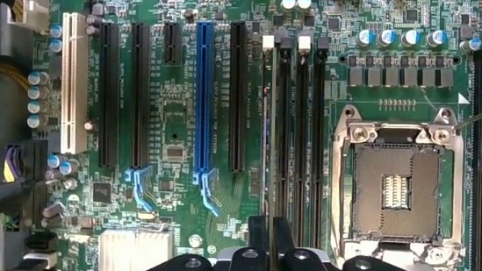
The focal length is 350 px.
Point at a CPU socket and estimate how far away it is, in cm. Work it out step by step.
Location: (396, 190)
Opposite edges: (331, 194), (462, 198)
Size in pixels = sqrt((462 - 331)^2 + (198 - 194)^2) = 131 px
Real size ≈ 7.8 cm
Distance from the camera = focal length * real size / size in pixels = 350 * 7.8 / 131 = 20.8 cm
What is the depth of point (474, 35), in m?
0.203
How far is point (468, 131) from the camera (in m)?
0.204
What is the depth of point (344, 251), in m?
0.206
